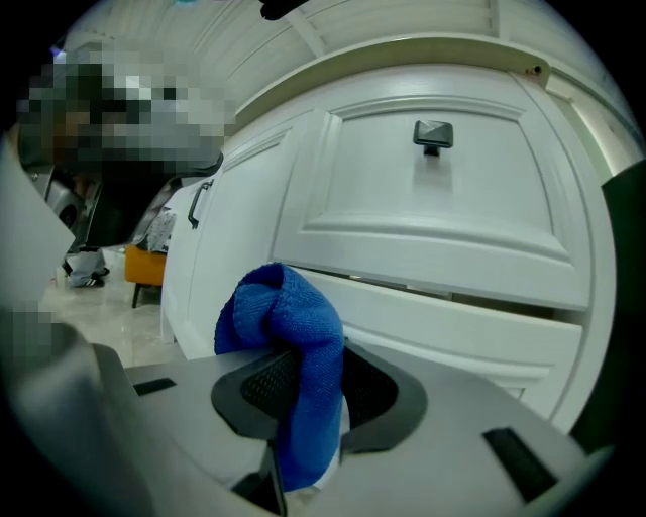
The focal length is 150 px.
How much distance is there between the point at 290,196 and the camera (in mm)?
151

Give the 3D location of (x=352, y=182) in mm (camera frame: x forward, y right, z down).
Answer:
(125, 26, -72)

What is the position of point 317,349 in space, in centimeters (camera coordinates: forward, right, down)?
(8.0, -0.4, 5.0)

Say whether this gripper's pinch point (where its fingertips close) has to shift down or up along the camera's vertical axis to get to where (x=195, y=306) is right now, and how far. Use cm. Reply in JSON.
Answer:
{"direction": "down", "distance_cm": 3.5}

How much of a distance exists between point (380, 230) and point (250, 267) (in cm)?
14.3

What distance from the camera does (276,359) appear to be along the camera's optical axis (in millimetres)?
66

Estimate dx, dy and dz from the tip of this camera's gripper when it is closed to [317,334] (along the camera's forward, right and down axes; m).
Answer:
(-0.028, 0.004, -0.014)

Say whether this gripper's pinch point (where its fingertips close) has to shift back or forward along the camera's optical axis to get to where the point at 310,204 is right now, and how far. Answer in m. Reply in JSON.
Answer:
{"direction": "forward", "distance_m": 0.031}

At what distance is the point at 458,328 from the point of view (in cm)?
7.0

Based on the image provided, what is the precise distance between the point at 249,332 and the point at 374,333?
0.255 ft

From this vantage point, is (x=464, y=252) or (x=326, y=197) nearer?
(x=464, y=252)

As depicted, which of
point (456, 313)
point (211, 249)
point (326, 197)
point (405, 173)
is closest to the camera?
point (456, 313)

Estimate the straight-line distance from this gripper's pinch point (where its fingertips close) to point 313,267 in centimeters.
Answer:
5.2

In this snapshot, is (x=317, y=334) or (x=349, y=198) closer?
(x=317, y=334)

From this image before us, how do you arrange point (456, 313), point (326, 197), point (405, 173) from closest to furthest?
point (456, 313)
point (405, 173)
point (326, 197)

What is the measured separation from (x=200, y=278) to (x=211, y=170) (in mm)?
243

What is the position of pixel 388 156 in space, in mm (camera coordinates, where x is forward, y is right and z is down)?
(113, 57, -95)

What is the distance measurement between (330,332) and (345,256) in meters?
0.055

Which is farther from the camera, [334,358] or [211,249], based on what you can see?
[211,249]

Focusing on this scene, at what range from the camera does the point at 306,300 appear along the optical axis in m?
0.083

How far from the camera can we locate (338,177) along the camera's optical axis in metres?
0.132

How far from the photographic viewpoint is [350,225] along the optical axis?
0.115m

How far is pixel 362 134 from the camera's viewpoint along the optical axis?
0.413 feet

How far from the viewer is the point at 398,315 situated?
89 millimetres

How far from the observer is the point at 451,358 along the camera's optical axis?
6.8cm

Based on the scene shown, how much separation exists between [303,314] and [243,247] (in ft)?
0.481

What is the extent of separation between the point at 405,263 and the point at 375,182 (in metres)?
0.072
